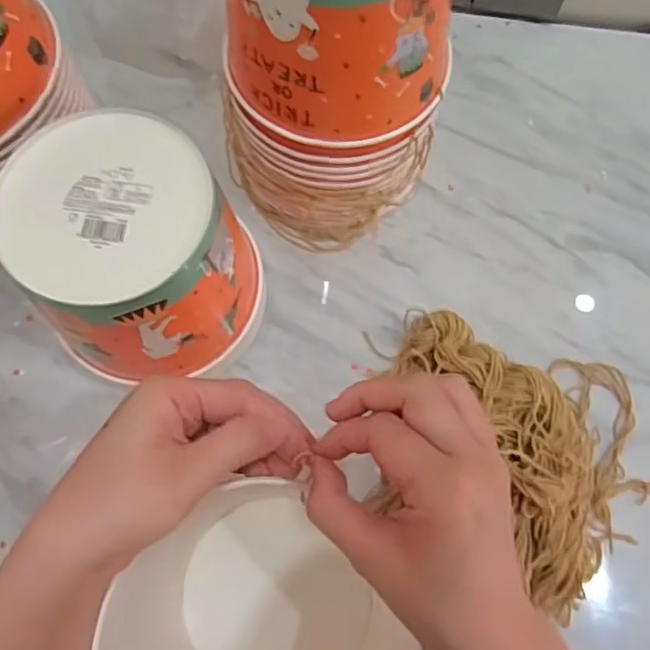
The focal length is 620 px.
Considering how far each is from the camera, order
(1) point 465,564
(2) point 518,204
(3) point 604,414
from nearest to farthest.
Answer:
(1) point 465,564 → (3) point 604,414 → (2) point 518,204

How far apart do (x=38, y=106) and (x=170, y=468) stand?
26.1 cm

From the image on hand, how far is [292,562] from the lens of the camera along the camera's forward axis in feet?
1.458

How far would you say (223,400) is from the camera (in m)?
0.318

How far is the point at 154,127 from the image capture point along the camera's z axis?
37.8cm

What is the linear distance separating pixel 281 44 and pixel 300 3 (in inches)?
1.46

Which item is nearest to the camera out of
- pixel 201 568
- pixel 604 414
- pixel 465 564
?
pixel 465 564

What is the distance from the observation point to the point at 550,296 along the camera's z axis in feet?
1.701

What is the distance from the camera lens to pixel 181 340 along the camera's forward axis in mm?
415

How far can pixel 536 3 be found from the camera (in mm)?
584

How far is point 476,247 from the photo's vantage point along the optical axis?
0.531m

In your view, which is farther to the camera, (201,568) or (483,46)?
(483,46)

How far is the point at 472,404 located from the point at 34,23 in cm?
35.3

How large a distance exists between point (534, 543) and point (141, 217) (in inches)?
13.01

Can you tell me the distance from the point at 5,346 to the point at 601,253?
0.501m

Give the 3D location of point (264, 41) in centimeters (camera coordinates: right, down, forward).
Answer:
(-3.6, -17.1, 36.6)

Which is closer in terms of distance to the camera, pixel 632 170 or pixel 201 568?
pixel 201 568

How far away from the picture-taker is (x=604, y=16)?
23.65 inches

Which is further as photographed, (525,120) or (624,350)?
(525,120)

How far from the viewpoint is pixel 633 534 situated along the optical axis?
1.531ft

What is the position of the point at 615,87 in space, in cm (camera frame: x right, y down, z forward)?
(27.9, -22.8, 58.5)

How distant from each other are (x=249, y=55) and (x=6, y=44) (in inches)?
5.63

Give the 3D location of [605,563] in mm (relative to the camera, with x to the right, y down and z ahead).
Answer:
(201, 171, 457)
